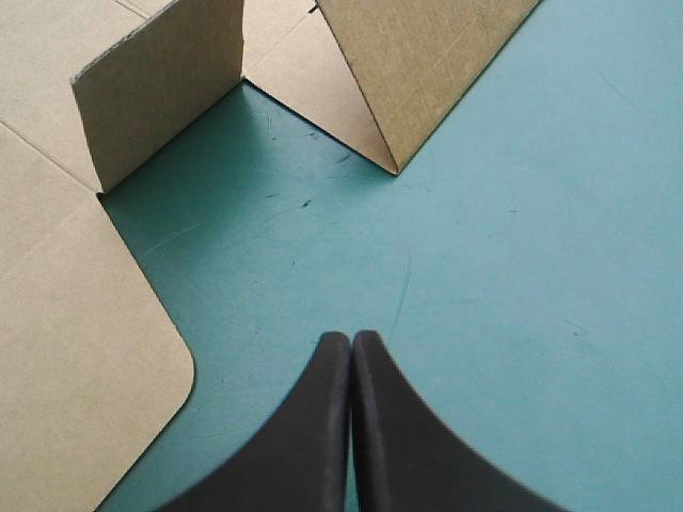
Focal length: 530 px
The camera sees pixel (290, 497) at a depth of 2.4 in.
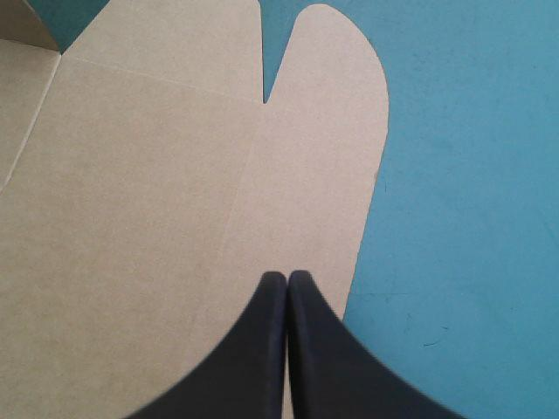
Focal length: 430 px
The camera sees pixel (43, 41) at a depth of 14.3 in.
